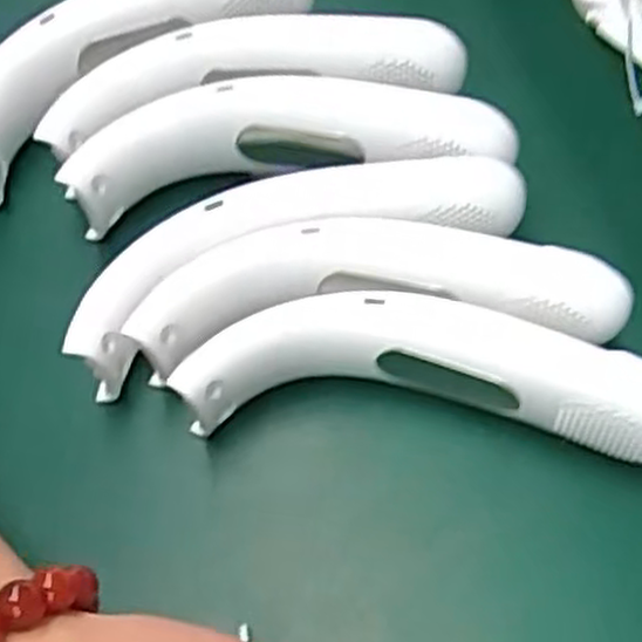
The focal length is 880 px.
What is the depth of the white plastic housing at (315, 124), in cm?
41.1
